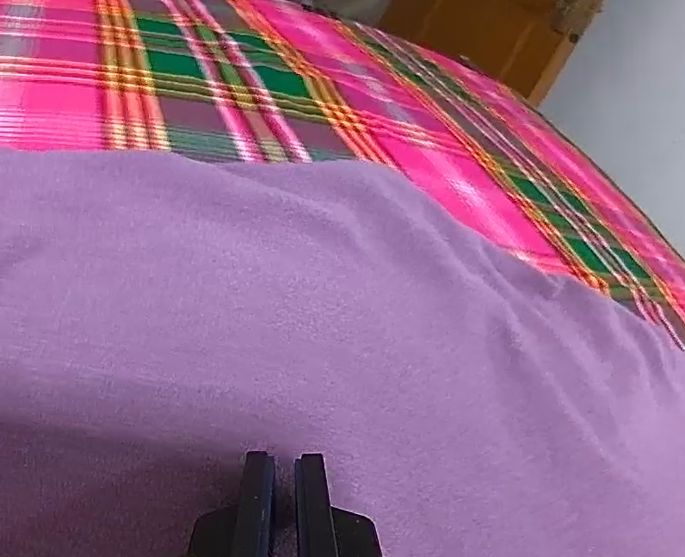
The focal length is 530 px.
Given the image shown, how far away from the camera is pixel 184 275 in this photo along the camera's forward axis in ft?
0.516

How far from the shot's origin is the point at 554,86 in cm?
139.4

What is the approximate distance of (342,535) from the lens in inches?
3.40

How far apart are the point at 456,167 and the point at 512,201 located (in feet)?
0.154

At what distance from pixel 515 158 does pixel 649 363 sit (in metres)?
0.256

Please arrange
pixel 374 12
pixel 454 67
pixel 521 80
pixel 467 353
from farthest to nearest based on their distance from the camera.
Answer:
pixel 374 12, pixel 521 80, pixel 454 67, pixel 467 353

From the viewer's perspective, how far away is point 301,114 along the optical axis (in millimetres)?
318

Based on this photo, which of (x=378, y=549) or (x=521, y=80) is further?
(x=521, y=80)

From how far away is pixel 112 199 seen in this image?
165 millimetres

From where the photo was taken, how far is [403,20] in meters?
1.804

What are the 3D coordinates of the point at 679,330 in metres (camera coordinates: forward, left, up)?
(0.357, -0.267, -0.033)

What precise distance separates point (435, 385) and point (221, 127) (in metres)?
0.173

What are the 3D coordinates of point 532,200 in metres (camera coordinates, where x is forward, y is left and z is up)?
(0.392, -0.148, 0.062)

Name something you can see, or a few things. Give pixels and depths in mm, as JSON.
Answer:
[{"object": "purple cloth", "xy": [157, 333], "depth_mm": 138}]

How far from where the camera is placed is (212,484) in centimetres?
11.4

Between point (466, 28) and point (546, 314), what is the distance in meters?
1.432

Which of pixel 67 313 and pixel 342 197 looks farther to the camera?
pixel 342 197

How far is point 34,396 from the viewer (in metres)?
0.106
